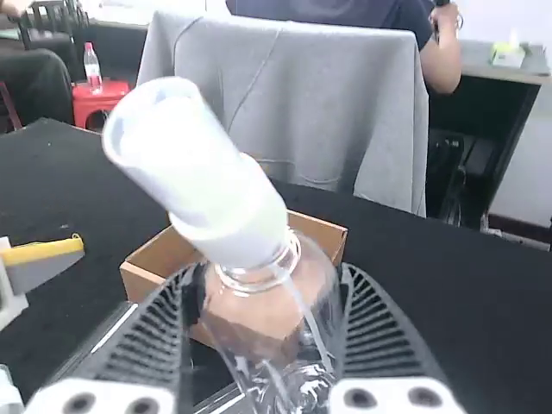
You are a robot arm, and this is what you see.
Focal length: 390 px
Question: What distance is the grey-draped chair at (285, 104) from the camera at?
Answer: Roughly 64.5 centimetres from the viewpoint.

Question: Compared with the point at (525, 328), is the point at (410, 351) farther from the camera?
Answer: Nope

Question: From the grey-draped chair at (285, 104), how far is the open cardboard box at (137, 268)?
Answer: Looks like 40.8 centimetres.

